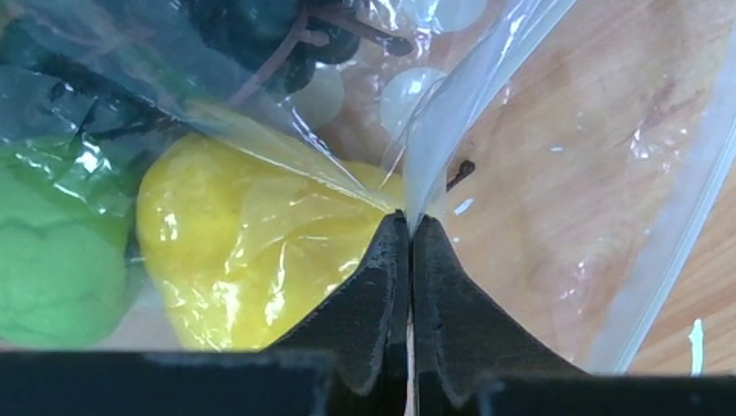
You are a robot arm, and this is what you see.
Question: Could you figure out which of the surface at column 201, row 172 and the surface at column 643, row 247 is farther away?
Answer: surface at column 643, row 247

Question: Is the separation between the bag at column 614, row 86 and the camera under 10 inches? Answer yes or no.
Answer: yes

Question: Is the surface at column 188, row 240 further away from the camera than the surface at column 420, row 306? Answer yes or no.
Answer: yes

